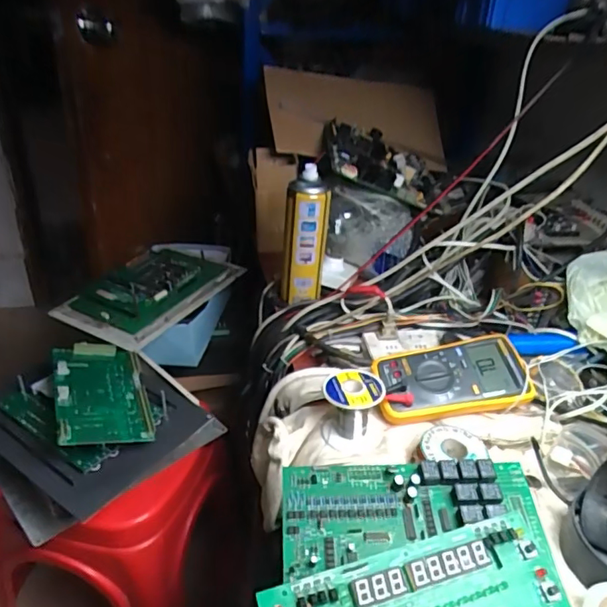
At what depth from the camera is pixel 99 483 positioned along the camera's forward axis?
2.190 feet

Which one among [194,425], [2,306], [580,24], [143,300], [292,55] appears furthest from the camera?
[2,306]

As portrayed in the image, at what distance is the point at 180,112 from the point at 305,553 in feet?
3.426

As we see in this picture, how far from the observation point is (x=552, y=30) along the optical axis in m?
0.647

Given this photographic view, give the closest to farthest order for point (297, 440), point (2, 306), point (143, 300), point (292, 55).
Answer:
point (297, 440), point (143, 300), point (292, 55), point (2, 306)

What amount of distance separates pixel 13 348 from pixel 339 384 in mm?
1596

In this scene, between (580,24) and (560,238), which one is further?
(560,238)

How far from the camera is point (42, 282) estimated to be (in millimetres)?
1767

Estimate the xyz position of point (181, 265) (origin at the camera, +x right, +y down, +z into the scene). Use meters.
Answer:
(-0.239, -0.074, 1.018)

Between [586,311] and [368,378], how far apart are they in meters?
0.330

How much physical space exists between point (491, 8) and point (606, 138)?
33.3 cm

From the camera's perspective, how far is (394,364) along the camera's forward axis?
0.606 m

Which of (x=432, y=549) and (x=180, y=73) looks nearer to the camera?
(x=432, y=549)

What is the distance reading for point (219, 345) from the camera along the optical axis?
3.408 feet

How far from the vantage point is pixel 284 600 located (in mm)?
362

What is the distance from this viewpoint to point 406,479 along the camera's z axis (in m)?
0.471

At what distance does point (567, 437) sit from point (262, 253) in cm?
59.6

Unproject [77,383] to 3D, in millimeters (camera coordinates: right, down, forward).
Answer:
(-321, 113, 740)

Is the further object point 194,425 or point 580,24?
point 194,425

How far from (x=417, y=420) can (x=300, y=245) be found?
31.2cm

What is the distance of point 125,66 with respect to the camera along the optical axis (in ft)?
3.331

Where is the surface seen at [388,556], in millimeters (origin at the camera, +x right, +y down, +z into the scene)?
(64, 189, 388)

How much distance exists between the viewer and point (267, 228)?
0.953m
